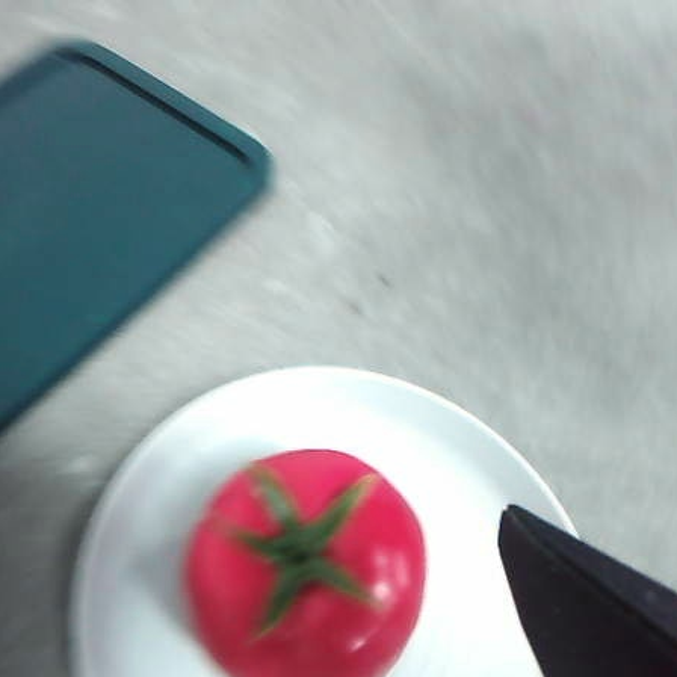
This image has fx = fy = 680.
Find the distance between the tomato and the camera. Roughly 204 mm.
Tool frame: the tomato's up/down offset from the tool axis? Down: 57 mm.
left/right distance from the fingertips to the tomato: Right: 16 mm.
